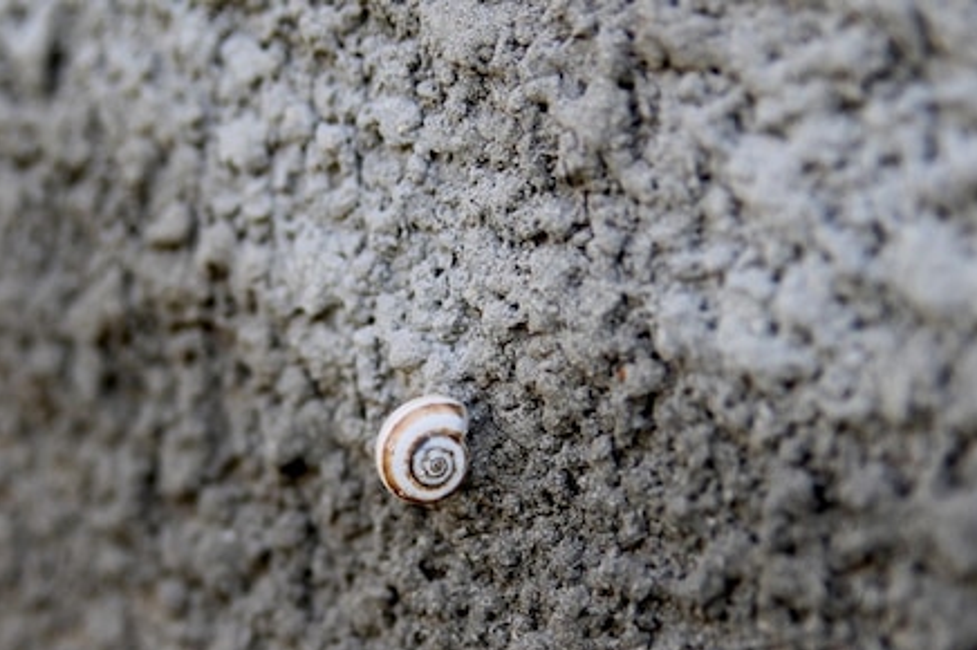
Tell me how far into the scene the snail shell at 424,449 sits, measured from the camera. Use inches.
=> 9.9 inches
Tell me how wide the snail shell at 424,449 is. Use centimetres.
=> 1.4 centimetres
